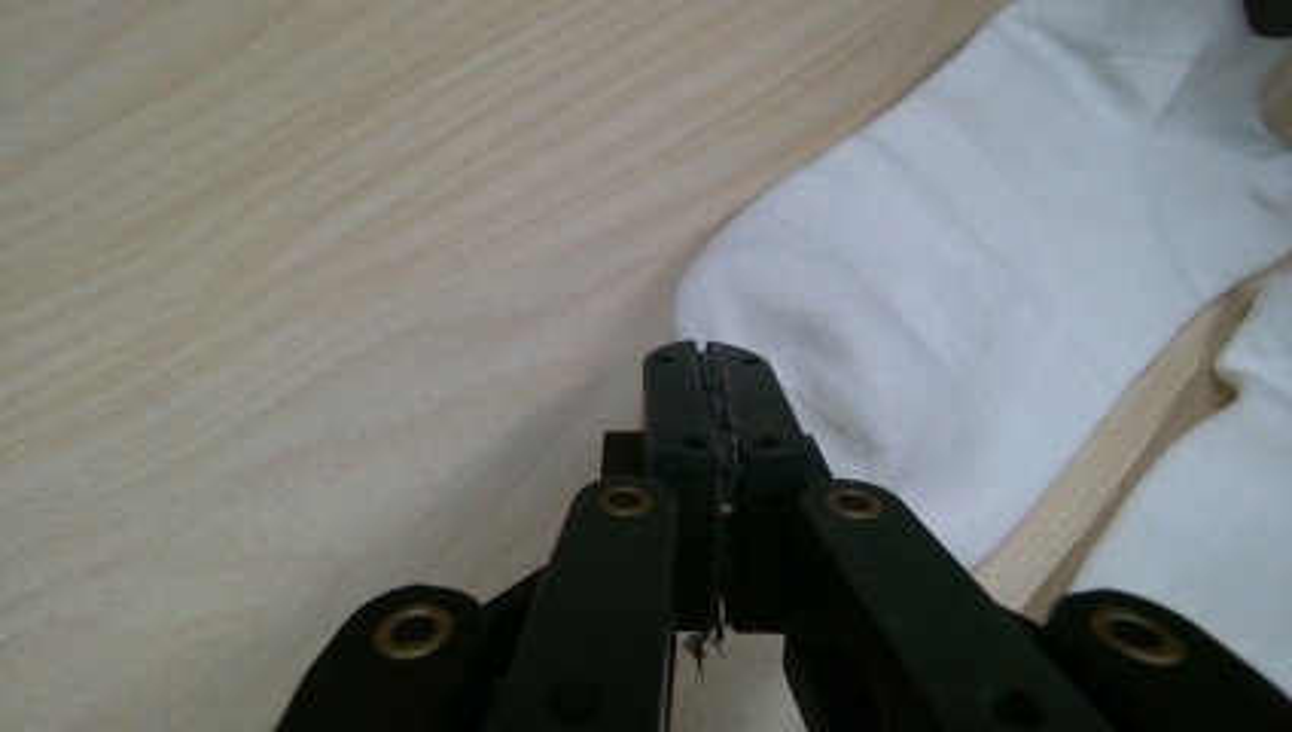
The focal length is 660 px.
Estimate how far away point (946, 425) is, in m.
0.118
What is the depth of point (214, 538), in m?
0.110
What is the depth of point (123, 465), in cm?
11.3
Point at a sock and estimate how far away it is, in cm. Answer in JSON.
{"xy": [961, 276], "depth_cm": 13.8}
